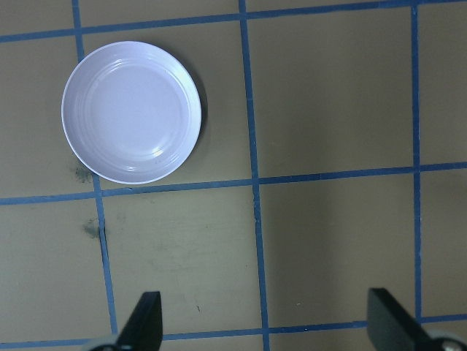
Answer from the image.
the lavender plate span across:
0.198 meters
